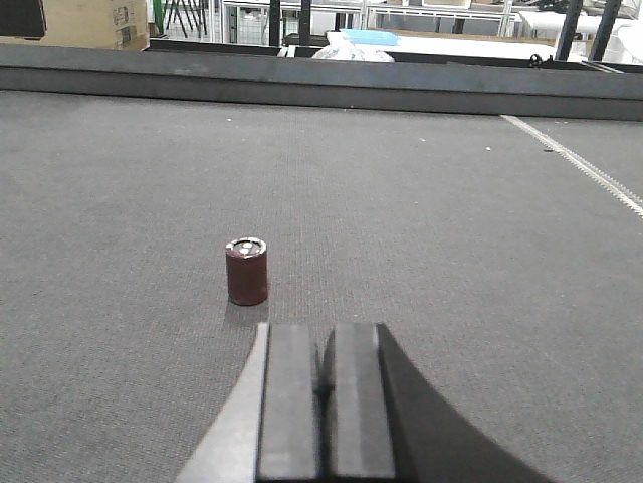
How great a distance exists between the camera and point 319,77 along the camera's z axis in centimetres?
88.6

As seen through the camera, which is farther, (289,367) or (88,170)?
(88,170)

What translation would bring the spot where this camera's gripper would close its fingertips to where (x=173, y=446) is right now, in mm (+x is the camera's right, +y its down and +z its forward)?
(-78, 87, 145)

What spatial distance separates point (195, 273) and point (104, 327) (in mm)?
86

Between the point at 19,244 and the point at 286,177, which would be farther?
the point at 286,177

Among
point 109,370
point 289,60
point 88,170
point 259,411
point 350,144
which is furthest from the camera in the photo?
point 289,60

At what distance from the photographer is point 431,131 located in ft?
2.578

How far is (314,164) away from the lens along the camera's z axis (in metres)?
0.648

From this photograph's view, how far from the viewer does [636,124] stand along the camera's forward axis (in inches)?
34.23

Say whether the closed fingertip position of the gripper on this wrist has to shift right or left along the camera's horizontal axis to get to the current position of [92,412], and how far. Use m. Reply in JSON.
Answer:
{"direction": "left", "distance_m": 0.129}

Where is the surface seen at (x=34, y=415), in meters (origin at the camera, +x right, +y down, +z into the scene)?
(-0.161, 0.107, 0.282)

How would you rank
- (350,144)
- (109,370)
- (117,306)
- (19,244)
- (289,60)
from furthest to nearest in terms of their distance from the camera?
(289,60)
(350,144)
(19,244)
(117,306)
(109,370)

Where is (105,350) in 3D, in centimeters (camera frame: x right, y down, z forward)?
(-14.1, 8.3, 33.0)

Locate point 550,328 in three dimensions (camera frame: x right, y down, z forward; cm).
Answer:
(16.9, 7.6, 36.8)

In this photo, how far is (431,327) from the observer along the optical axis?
0.362 m

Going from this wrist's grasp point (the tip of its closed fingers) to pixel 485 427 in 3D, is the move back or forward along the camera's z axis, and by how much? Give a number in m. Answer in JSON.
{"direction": "forward", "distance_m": 0.173}

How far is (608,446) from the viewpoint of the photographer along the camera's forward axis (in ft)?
0.908

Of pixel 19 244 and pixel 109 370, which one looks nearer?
pixel 109 370

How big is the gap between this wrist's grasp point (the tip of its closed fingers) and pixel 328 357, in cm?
1.7

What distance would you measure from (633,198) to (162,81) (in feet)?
2.360

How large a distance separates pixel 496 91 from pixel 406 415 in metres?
0.905

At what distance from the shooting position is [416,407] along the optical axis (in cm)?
8.4

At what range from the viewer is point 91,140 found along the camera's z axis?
27.28 inches

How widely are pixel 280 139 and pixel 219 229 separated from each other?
28.7 cm

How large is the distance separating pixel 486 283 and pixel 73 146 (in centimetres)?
55.4

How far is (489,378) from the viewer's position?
32.1 cm
